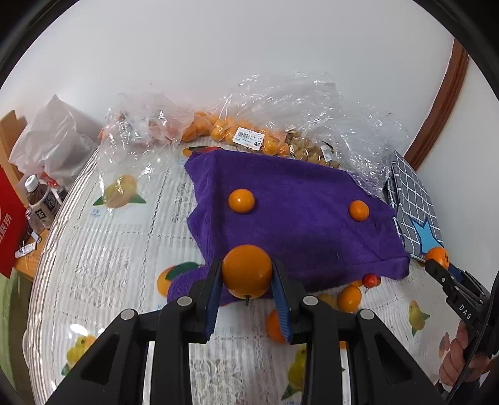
- the orange fruit at 246,266–the small red fruit at 371,280 distance (cm): 23
- the orange fruit at 246,266 est. width (cm): 3
- nearer item, the small red fruit at 371,280 vs the orange fruit at 246,266: orange fruit
